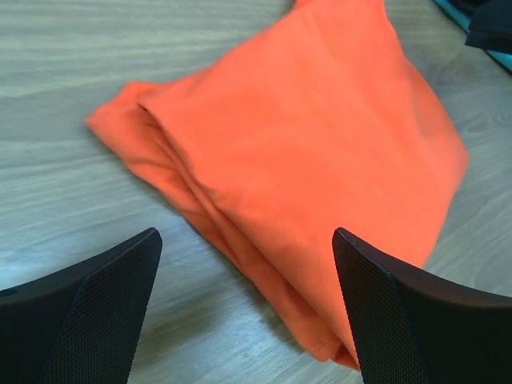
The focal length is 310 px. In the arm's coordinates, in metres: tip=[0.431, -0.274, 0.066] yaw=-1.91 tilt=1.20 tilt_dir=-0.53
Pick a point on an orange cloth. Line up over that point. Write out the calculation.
Orange cloth: at (312, 132)
Where the gripper would land: (221, 243)
Error right in the image ≈ 0.049 m
Error up in the image ≈ 0.069 m
Image right, in the arm's axes = (cos(yaw), sin(yaw)) = (cos(-1.91), sin(-1.91)) = (-0.333, -0.943)
Image up, in the arm's axes = (-sin(yaw), cos(yaw)) = (0.943, -0.333)
Move = error right * image right + error up * image up = 0.049 * (-0.333, -0.943) + 0.069 * (0.943, -0.333) = (0.049, -0.069) m
Target = tip + move = (0.431, -0.274) + (0.049, -0.069) = (0.480, -0.343) m
Length of the move = sqrt(0.049^2 + (-0.069)^2) = 0.085 m
Already lined up (within 0.02 m)? 0.085 >= 0.02, so no
